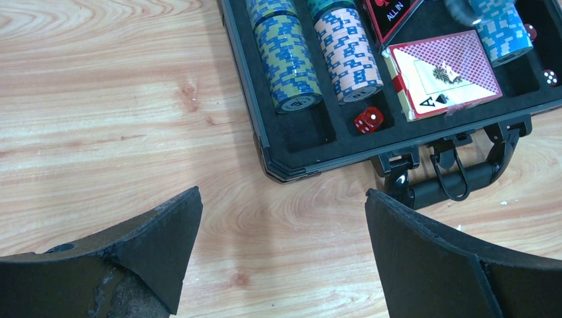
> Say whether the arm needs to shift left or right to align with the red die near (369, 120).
right
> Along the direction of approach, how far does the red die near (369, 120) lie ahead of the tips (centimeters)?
9.4
